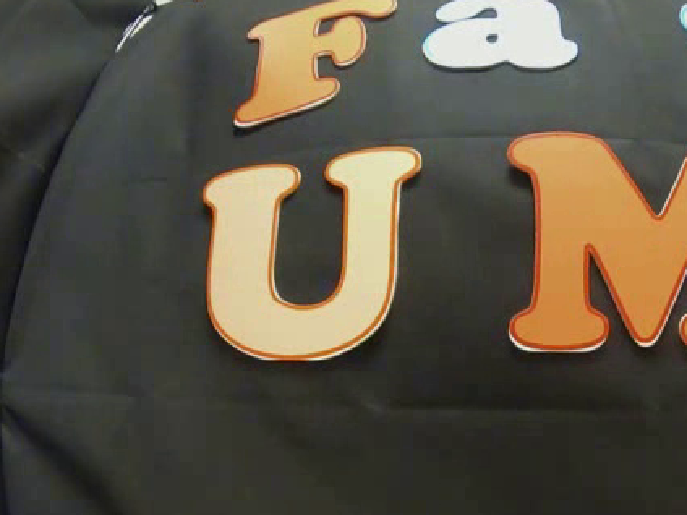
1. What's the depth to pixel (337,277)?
Roughly 644 millimetres from the viewpoint.
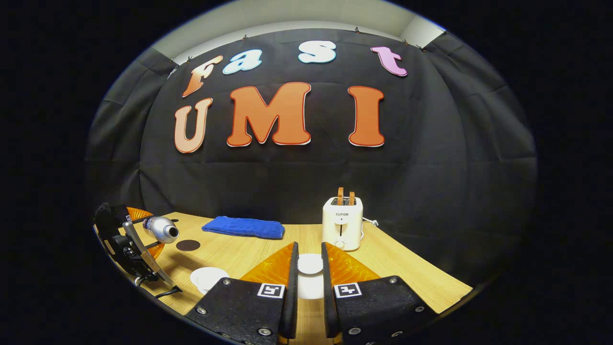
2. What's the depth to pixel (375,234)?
Roughly 500 millimetres from the viewpoint.
